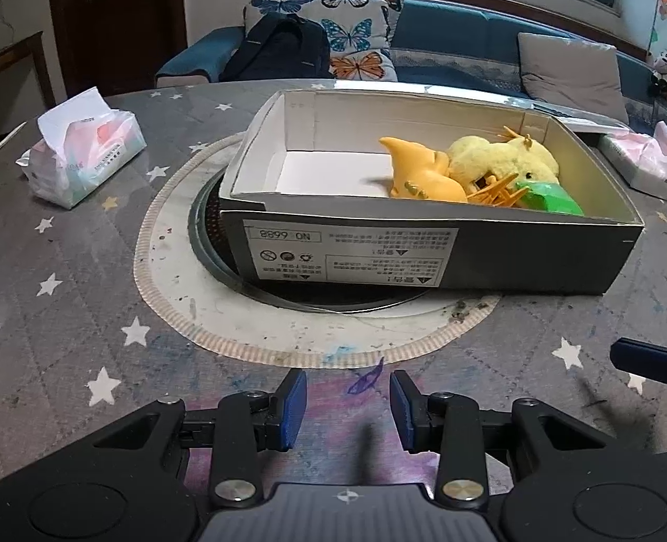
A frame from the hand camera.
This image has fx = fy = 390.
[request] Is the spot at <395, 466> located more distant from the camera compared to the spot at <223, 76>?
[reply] no
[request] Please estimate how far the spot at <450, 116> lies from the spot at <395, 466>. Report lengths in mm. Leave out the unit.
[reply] 315
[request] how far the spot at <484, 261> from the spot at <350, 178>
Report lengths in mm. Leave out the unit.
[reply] 162
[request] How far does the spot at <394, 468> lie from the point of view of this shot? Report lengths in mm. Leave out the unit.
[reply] 172
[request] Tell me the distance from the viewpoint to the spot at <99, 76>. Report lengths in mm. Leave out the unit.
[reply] 1882
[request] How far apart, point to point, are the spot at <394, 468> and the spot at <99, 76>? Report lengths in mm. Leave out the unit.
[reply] 2614
